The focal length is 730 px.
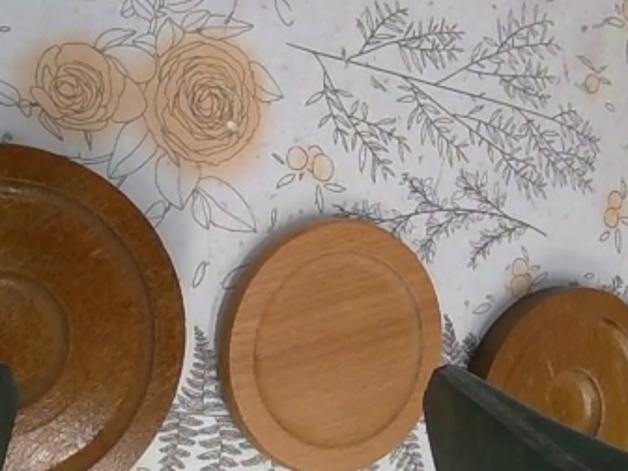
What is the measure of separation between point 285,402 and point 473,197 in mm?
113

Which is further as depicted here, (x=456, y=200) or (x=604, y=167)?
(x=604, y=167)

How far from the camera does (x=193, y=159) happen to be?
0.233 m

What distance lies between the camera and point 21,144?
0.635 feet

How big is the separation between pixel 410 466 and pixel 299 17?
6.67 inches

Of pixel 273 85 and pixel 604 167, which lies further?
pixel 604 167

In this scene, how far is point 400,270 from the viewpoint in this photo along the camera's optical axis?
266 mm

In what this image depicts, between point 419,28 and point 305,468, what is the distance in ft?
0.539

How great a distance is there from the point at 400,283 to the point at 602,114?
0.132 m

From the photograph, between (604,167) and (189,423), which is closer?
(189,423)

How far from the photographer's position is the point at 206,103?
0.235 m

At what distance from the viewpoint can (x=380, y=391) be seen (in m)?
0.262

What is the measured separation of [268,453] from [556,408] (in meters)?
0.138

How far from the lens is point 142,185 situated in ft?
0.735

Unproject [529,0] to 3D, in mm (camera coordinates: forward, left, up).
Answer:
(308, -85, 93)

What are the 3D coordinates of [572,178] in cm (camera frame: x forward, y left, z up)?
(32.2, -10.8, 2.3)

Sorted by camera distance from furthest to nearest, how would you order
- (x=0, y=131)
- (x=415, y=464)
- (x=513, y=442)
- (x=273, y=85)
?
(x=415, y=464) → (x=273, y=85) → (x=0, y=131) → (x=513, y=442)

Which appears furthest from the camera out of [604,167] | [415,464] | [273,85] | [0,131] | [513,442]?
[604,167]

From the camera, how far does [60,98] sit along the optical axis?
0.692 ft

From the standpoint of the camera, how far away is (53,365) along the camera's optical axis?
0.201 m

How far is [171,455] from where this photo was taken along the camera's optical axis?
0.750ft

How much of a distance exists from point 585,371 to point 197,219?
0.184 metres

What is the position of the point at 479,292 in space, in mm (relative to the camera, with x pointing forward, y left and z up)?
(296, -65, -23)
